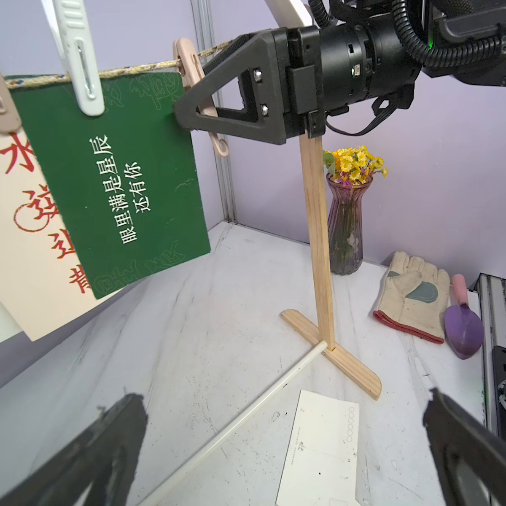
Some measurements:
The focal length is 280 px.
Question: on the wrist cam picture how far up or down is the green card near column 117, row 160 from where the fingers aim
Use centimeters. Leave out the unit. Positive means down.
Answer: -5.1

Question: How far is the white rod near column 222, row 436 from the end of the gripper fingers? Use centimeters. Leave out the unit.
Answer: 37.9

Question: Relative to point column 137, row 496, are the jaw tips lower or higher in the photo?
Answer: higher

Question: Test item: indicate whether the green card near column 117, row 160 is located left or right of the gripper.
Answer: left

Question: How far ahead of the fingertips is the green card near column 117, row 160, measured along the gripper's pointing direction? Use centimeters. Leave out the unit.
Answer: 13.6

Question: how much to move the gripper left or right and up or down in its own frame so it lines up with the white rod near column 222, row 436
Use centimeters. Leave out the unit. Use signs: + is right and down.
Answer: [-9.7, 31.7]

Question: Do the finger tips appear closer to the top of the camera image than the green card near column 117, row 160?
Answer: no

